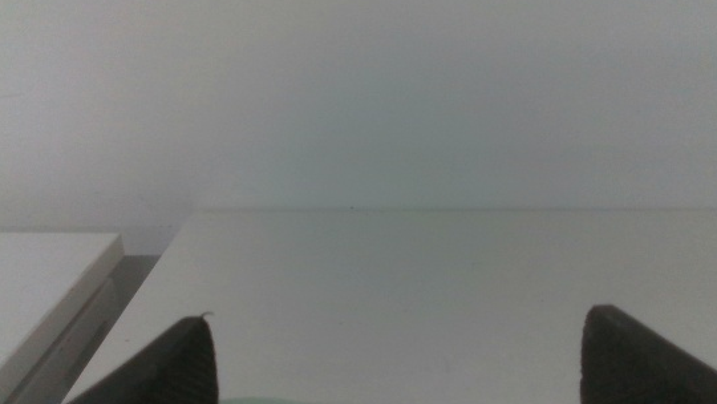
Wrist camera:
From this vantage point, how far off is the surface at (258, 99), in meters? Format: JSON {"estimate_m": 0.609}
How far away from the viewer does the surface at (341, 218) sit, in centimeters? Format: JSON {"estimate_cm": 63.4}
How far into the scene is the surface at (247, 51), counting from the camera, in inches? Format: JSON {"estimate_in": 23.2}
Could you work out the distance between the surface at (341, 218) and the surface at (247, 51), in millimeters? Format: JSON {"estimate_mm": 193}
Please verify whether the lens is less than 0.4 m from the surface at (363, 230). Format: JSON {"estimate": false}
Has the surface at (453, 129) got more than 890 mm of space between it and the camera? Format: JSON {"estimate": false}
